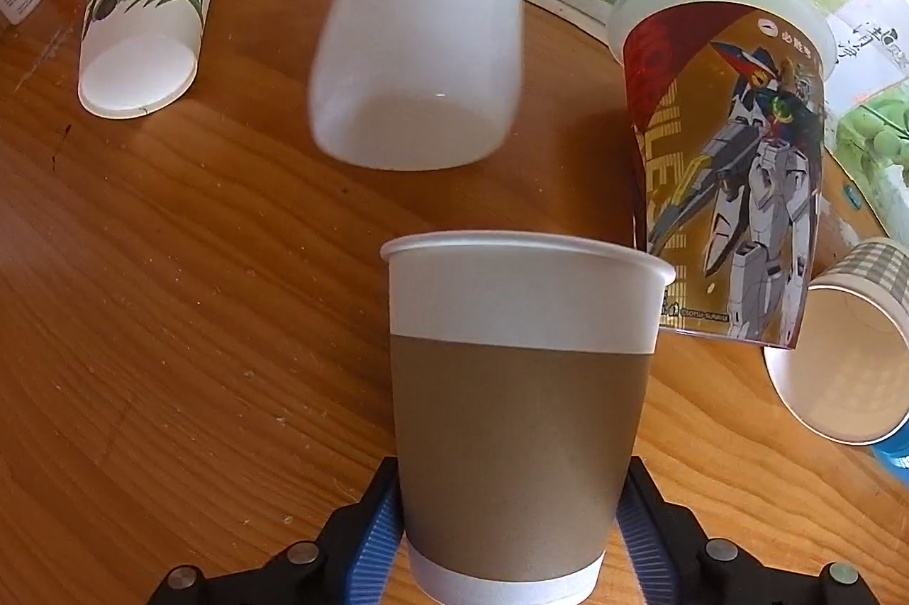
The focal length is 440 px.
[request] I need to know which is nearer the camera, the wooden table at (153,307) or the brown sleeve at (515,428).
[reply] the brown sleeve
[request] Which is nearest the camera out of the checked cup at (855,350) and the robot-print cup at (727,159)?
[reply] the robot-print cup
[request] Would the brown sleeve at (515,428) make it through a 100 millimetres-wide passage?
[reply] yes
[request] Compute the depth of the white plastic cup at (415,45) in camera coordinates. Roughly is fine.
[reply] about 89 millimetres
